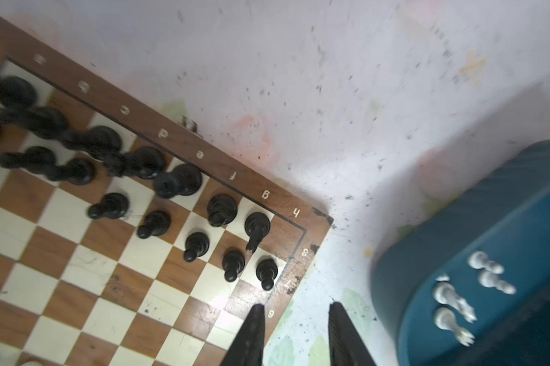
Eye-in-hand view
left or right: the small black pawn at x=155, y=225 position relative to gripper in the image? Format: JSON
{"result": "left"}

To line up with the wooden chequered board at x=92, y=300, does the gripper go right or left? Format: JSON
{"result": "left"}

In this photo, which way must the small black pawn at x=155, y=225 travel vertically to reach the wooden chequered board at x=92, y=300: up or down? Format: JSON
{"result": "down"}

